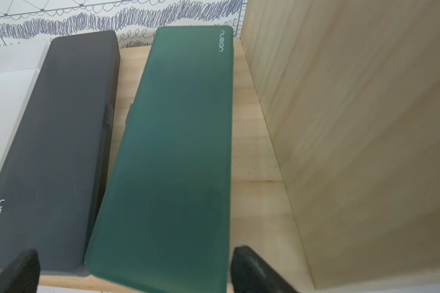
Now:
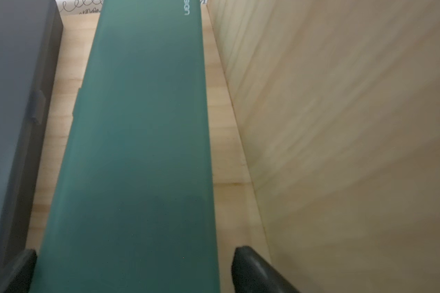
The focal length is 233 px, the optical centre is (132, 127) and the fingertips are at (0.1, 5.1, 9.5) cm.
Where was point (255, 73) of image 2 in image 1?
[282, 93]
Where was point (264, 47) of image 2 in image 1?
[288, 72]
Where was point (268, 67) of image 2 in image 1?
[292, 87]
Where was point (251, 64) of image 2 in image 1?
[279, 86]
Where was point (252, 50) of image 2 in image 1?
[279, 75]
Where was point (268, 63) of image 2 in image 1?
[292, 84]
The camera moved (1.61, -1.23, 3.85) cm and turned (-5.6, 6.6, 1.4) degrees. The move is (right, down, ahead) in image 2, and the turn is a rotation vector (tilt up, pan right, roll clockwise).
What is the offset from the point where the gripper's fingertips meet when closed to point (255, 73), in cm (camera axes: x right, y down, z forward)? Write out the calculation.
In image 1: (282, 93)
Lens distortion: small
With the camera's turn undone = (282, 93) rotated by (5.6, -6.6, -1.4) degrees = (248, 69)
Parallax in x = 248 − 255 = -7 px, too small to triangulate
Estimated depth ≈ 11.3 cm
Right of the camera ≈ 6.0 cm
Down from the camera ≈ -2.4 cm
From the fingertips = (right, down, depth) − fingertips = (6.0, -2.4, 11.3) − (0.1, 5.1, 9.5) = (5.9, -7.5, 1.8) cm
Between the fingers? no
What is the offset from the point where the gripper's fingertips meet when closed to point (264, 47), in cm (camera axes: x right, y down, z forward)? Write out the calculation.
In image 1: (288, 72)
Lens distortion: small, but non-square pixels can throw off triangulation
Estimated depth ≈ 10.3 cm
Right of the camera ≈ 5.8 cm
Down from the camera ≈ -3.3 cm
From the fingertips = (right, down, depth) − fingertips = (5.8, -3.3, 10.3) − (0.1, 5.1, 9.5) = (5.7, -8.4, 0.8) cm
Between the fingers? no
